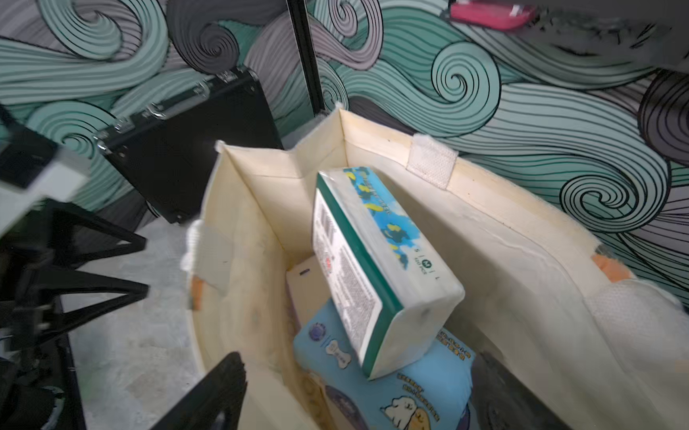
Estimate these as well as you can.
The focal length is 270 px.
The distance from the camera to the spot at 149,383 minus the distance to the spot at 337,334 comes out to nineteen centimetres.
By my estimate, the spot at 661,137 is thirty-two centimetres from the camera.
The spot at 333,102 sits eighty-one centimetres from the camera.
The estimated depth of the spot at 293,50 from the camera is seventy-two centimetres.
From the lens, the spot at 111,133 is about forty-six centimetres away.
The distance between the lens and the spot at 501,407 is eight centimetres.
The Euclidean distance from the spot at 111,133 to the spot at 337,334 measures fifty centimetres.
